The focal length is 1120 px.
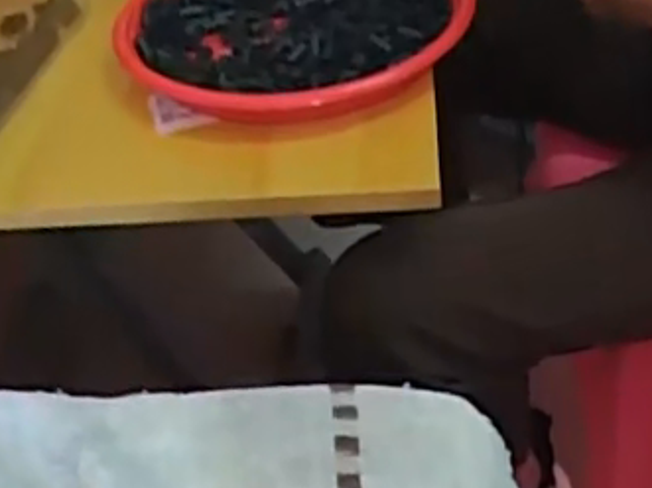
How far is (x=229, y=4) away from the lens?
0.777 m

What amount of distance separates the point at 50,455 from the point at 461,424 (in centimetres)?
18.1

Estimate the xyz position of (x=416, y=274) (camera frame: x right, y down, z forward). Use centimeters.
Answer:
(5.4, 1.8, 67.2)

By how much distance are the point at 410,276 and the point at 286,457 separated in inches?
8.24

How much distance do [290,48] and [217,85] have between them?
0.210 feet

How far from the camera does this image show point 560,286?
67.8cm

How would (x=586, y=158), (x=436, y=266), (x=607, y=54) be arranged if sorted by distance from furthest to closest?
(x=586, y=158)
(x=607, y=54)
(x=436, y=266)

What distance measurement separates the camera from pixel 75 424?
50.0cm

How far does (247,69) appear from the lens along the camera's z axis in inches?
27.39

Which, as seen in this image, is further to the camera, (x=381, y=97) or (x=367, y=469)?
(x=381, y=97)

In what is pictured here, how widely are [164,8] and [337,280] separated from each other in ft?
0.782

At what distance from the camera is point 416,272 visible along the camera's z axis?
67.2 centimetres

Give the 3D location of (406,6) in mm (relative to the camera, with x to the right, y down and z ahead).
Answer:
(54, -159, 742)

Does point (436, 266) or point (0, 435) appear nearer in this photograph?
point (0, 435)

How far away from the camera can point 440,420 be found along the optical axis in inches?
19.71

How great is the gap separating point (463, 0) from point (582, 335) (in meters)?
0.228

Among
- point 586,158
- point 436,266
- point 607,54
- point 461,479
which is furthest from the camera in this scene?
point 586,158

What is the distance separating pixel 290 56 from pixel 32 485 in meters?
0.336

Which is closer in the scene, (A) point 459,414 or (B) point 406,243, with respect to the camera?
(A) point 459,414

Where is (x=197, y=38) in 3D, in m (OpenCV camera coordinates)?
(-0.088, -0.141, 0.758)

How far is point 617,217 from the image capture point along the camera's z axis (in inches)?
27.41

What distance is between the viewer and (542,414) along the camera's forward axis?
1.007 m

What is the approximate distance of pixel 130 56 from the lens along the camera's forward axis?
27.87 inches
